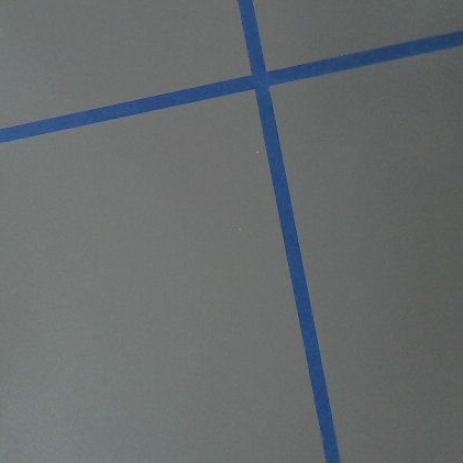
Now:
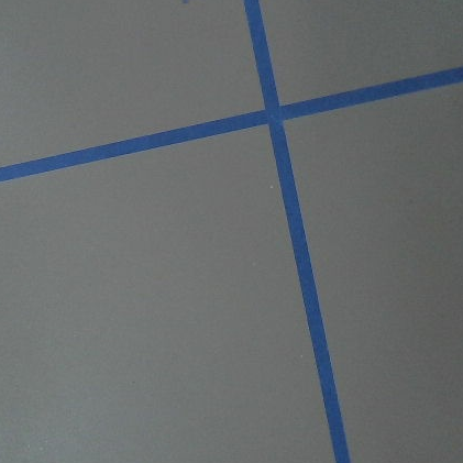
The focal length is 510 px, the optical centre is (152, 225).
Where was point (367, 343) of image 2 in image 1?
[353, 309]
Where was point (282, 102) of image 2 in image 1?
[268, 68]
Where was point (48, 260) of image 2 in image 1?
[34, 225]
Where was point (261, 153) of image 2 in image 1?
[247, 118]
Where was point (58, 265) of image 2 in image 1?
[44, 231]
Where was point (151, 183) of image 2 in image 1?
[138, 148]
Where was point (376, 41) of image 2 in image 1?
[362, 7]
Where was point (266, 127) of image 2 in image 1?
[253, 92]
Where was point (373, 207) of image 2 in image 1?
[359, 172]
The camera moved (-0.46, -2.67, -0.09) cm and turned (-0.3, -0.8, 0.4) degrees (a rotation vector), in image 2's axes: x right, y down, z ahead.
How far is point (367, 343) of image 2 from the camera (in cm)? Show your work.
In image 1: (353, 309)
Lens distortion: small
Corrected for the turn = (353, 309) rotated by (0.3, 0.8, -0.4) degrees = (362, 305)
Parallax in y = 305 - 343 = -38 px
Pixels from centre = 305 - 225 = 80 px
Depth = (focal length * move down - pixels from centre * move ahead) / parallax = (510 * (-2.67) - 80 * (-0.09)) / (-38) = (-1361.7 - (-7.2)) / (-38) = -1354.5 / (-38) = 35.6 cm
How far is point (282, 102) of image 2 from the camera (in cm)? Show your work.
In image 1: (268, 68)
Lens distortion: small
Corrected for the turn = (268, 68) rotated by (0.3, 0.8, -0.4) degrees = (275, 64)
Parallax in y = 64 - 102 = -38 px
Pixels from centre = 64 - 225 = -161 px
Depth = (focal length * move down - pixels from centre * move ahead) / parallax = (510 * (-2.67) - (-161) * (-0.09)) / (-38) = (-1361.7 - 14.49) / (-38) = -1376.19 / (-38) = 36.2 cm
